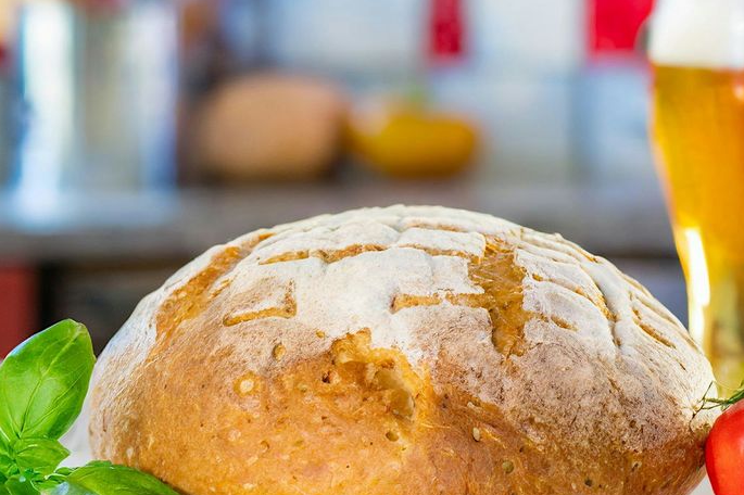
Prompt: The loaf of bread: more than 0.64 metres from the lens or not?
Response: Yes

Prompt: The metal container: more than 3 metres from the lens or not?
Response: No

Prompt: Depth of the surface at <733, 53> from the viewer? (in meters)
Response: About 1.00 metres

Prompt: Please give distance of the metal container @ <95, 98> from the loaf of bread @ <408, 389>. (in meters)
Response: About 1.19 metres

Prompt: Depth reading at the surface at <501, 126>? (in meters)
Response: About 2.19 metres

